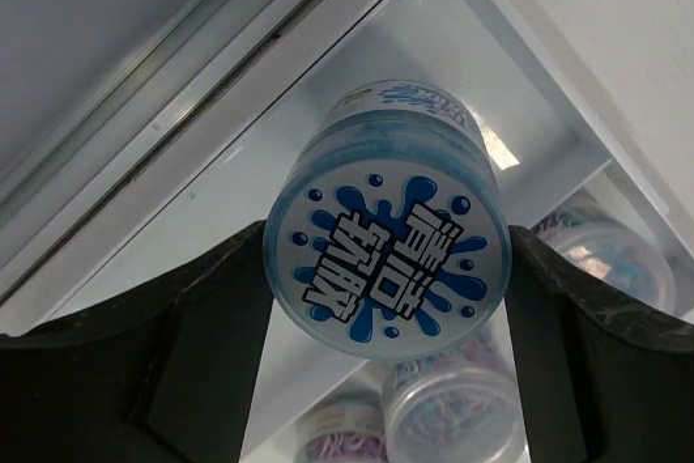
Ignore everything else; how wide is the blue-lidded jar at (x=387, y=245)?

My estimate is 6.1 centimeters.

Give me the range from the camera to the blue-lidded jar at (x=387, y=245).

Estimated at 12.6 centimeters.

